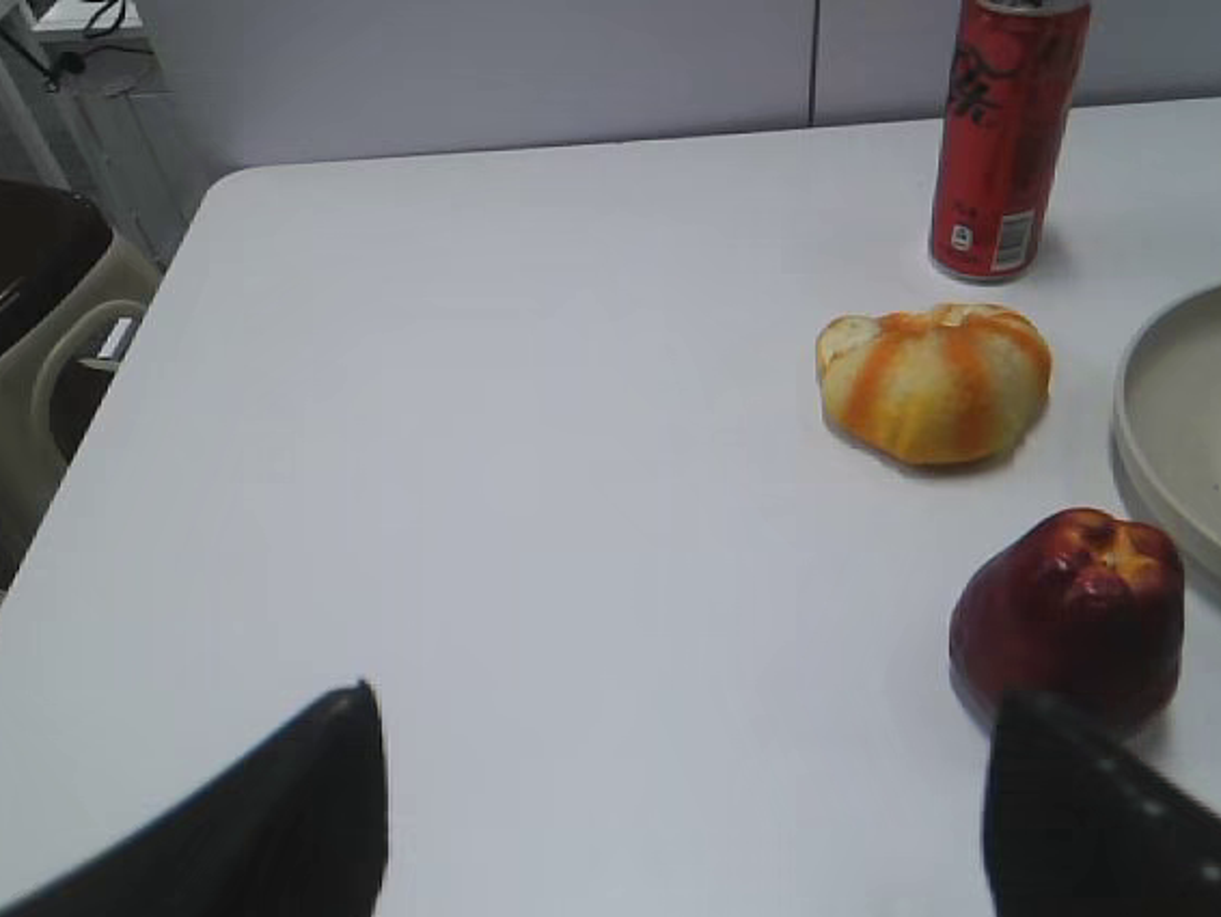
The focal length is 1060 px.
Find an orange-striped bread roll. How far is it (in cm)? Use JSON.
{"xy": [943, 387], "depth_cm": 43.3}
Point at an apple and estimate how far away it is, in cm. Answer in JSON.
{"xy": [1073, 616], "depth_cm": 32.7}
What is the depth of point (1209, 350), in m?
0.483
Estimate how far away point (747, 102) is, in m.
0.666
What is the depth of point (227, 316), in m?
0.565
